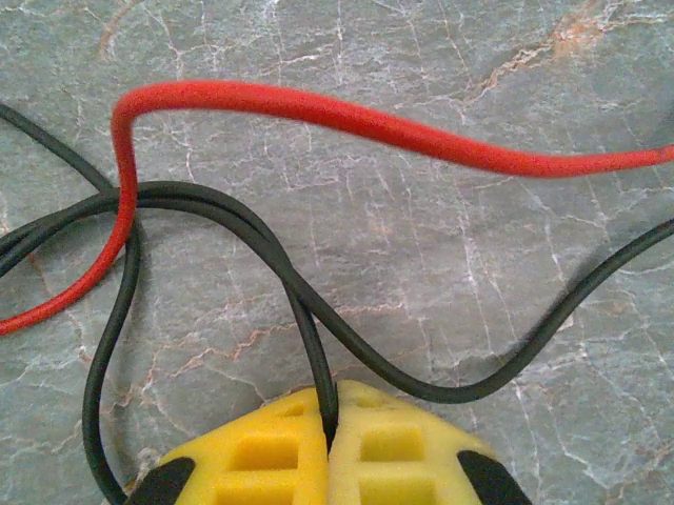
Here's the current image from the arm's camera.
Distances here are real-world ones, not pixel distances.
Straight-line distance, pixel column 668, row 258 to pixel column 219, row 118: 5 inches.
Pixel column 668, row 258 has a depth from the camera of 4 inches.
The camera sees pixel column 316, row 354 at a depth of 3 inches.
